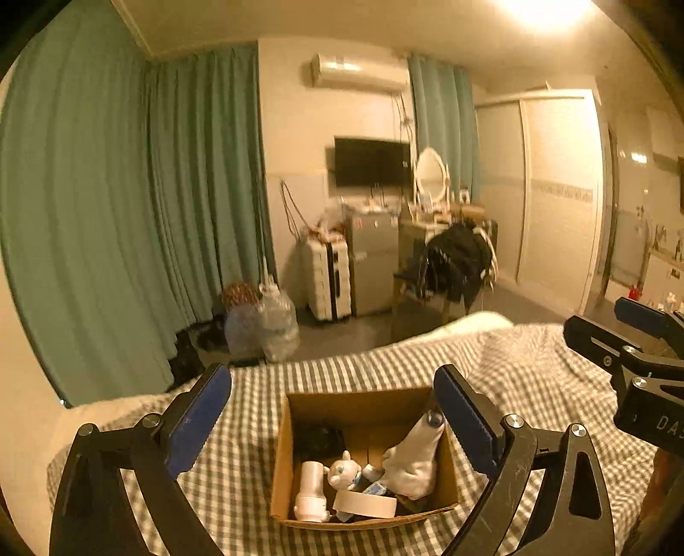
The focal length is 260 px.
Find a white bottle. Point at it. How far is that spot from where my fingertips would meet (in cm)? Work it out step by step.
Where the fingertips would meet: pixel (331, 362), depth ≈ 13.1 cm
White bottle: pixel (278, 327), depth ≈ 163.6 cm
Ahead = object depth - fingertip depth = 163.6 - 13.1 = 150.5 cm
Right of the fingertips ≈ -33.3 cm
Down from the fingertips ≈ 17.9 cm
Total distance = sqrt(ahead^2 + right^2 + down^2) = sqrt(150.5^2 + (-33.3)^2 + 17.9^2) = 155.2 cm
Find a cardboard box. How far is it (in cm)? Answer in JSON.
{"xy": [374, 421], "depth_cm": 39.6}
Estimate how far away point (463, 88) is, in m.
1.983
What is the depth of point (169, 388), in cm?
133.6
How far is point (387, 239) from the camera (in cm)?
197.4
